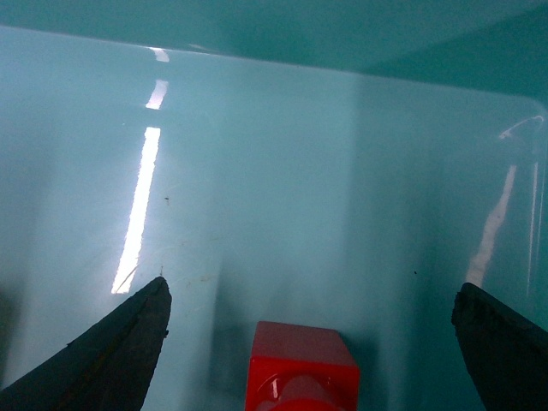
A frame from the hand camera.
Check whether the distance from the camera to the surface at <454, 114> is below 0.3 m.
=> Yes
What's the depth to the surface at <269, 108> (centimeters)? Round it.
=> 13 cm
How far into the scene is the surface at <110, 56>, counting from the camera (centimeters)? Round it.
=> 13 cm
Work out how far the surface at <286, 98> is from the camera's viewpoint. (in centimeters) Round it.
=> 13 cm
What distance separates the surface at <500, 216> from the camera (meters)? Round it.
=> 0.13 m
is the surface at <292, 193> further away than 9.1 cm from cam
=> Yes
